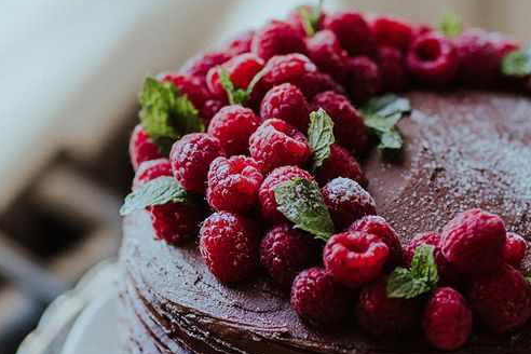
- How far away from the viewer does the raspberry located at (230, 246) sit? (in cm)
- Roughly 57.1 centimeters
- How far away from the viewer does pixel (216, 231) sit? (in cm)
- Roughly 57.3 centimeters
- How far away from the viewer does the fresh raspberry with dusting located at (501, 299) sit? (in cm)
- Roughly 54.6 centimeters
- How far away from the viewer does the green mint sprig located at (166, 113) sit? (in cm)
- Roughly 62.4 centimeters
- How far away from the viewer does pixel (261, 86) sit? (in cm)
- Roughly 62.6 centimeters
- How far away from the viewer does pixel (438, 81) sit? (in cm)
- Roughly 68.3 centimeters
